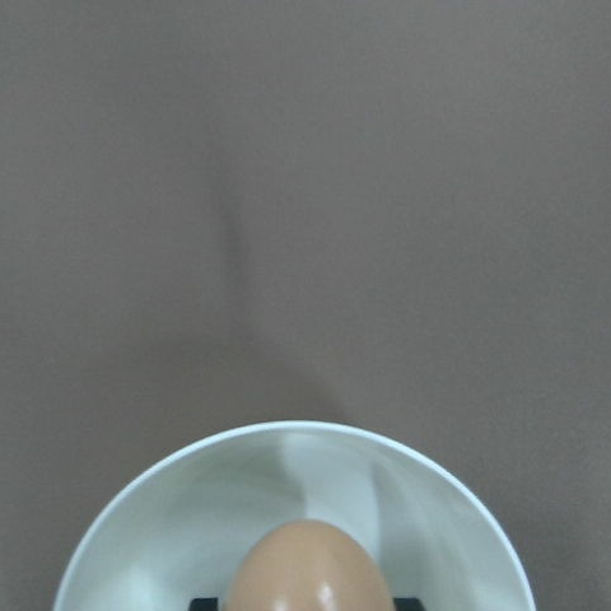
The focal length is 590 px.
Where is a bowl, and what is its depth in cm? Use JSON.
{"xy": [175, 508], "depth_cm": 18.1}
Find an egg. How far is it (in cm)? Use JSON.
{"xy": [308, 570], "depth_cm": 14.0}
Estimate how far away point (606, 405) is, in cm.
19.3
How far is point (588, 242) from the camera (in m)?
0.192
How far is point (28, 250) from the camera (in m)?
0.187
